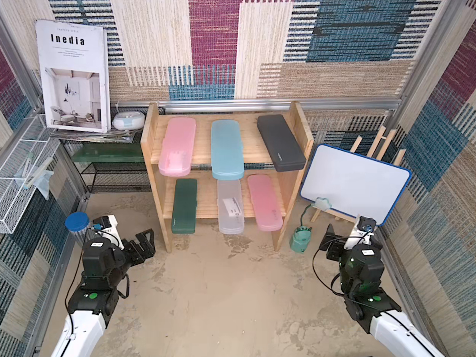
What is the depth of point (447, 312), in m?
0.818
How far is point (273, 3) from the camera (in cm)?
74.7
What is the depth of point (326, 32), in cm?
80.8
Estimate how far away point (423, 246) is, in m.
0.906
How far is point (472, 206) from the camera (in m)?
0.729
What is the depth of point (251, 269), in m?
1.005
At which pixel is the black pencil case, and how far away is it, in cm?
(286, 154), 66.8 cm
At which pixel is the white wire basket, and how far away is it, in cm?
(0, 209), 71.9 cm
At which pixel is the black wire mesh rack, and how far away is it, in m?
(98, 177), 1.200 m
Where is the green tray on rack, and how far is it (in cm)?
(88, 152), 101.5 cm
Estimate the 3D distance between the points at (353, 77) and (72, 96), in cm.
85.2
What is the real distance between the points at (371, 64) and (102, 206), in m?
1.079
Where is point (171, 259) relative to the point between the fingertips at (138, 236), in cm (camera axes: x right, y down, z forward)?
6.1, 9.9, 21.0
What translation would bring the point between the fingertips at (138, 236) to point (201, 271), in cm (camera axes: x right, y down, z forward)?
17.1, 13.6, 18.6
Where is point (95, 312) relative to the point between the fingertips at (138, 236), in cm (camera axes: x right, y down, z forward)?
-1.6, 12.5, -26.4
